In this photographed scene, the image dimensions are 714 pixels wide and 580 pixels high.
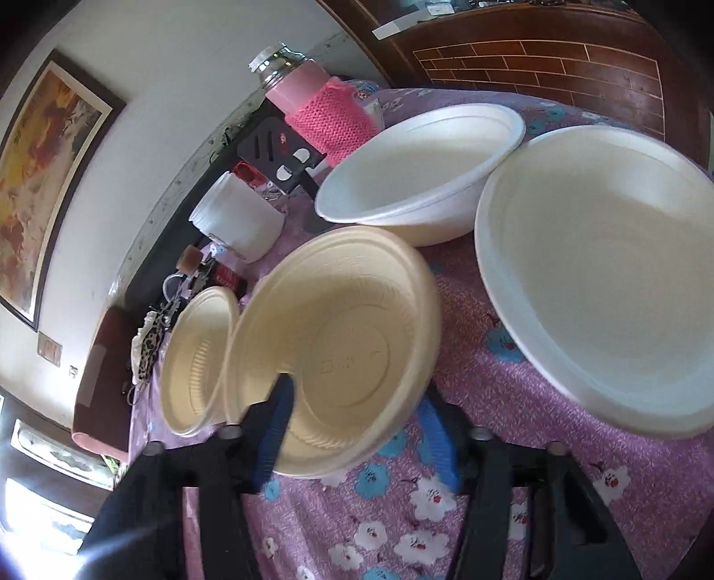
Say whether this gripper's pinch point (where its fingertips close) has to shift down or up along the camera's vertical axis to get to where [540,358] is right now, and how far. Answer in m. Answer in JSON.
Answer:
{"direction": "up", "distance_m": 0.022}

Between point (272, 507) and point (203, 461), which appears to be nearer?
point (203, 461)

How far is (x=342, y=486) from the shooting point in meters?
0.138

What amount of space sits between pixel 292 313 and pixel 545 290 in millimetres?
138

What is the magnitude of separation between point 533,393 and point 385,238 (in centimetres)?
10.6

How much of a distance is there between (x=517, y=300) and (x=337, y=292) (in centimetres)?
10.2

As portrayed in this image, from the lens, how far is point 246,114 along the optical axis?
116.9 centimetres

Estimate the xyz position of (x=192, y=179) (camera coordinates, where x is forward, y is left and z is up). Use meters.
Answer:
(1.261, 0.928, 0.745)

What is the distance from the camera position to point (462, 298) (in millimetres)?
145

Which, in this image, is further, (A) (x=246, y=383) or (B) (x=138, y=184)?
(B) (x=138, y=184)

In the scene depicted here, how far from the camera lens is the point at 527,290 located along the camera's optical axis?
0.299 feet

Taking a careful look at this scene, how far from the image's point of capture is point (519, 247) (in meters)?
0.100

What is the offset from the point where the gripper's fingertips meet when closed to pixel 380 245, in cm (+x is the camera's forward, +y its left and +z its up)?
(0.8, -1.3, 6.8)

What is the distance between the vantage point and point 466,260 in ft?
0.513

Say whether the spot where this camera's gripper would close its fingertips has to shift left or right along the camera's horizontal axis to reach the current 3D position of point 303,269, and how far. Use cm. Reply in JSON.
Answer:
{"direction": "left", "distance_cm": 3.0}

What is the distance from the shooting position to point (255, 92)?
1.109 m

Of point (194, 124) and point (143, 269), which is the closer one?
point (194, 124)

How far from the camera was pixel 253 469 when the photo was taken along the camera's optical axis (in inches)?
2.51

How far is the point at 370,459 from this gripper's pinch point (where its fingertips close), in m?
0.050

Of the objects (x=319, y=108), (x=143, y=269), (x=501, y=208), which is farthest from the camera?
(x=143, y=269)

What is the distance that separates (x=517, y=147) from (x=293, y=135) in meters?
0.228

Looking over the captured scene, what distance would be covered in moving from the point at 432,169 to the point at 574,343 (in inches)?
6.74

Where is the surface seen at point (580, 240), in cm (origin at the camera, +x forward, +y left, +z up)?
(11.1, -12.8, 3.8)

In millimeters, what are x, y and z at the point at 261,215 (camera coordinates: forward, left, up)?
(319, 115, 116)

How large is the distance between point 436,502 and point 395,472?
1.12 inches

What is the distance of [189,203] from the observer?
1177mm

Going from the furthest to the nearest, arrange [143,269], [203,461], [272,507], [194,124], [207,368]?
[143,269], [194,124], [207,368], [272,507], [203,461]
